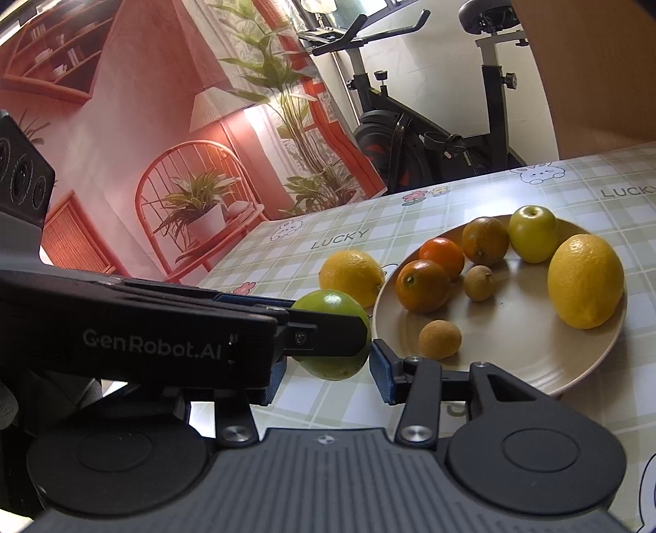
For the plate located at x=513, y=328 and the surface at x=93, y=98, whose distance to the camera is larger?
That would be the surface at x=93, y=98.
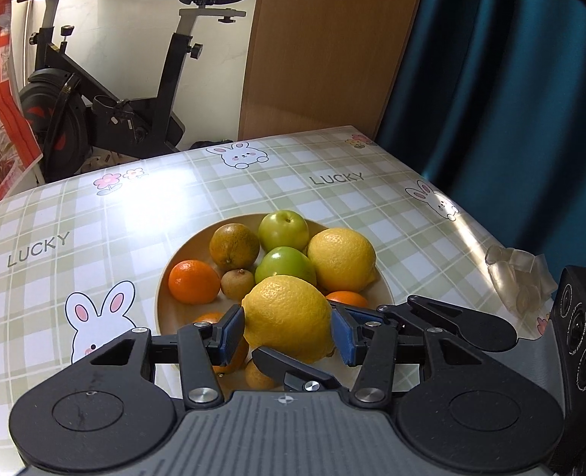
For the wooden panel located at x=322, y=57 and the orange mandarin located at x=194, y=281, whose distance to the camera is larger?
That would be the wooden panel.
